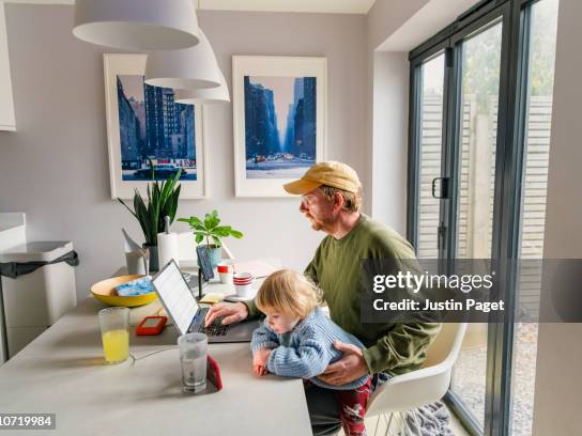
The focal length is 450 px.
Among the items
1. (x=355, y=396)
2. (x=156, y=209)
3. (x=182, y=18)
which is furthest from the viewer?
(x=156, y=209)

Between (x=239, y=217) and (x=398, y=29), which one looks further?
(x=239, y=217)

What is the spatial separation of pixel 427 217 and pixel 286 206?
1097 millimetres

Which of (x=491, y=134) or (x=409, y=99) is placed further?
(x=409, y=99)

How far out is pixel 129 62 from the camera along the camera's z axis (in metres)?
3.24

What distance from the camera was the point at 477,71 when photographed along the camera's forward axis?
7.06 feet

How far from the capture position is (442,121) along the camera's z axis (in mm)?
2550

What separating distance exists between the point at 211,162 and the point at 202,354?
2358 mm

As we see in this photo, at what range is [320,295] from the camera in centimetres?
157

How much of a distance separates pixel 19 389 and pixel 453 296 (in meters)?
1.38

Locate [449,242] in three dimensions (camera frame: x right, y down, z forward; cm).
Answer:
(88, 13, 250)

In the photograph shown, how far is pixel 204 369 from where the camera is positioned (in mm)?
1196

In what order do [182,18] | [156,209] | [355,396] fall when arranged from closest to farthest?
[182,18] → [355,396] → [156,209]

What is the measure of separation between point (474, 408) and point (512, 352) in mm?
566

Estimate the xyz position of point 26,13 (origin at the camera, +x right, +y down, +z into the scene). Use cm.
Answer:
(-184, -142, 319)

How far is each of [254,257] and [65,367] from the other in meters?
2.25

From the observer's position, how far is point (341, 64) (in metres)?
3.38

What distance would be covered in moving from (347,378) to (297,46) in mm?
2630

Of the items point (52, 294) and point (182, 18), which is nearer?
point (182, 18)

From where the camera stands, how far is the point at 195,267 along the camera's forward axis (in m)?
2.50

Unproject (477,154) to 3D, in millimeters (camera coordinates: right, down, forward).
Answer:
(901, -307, 2165)

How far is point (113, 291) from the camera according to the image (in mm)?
1908

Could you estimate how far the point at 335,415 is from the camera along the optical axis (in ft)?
4.89
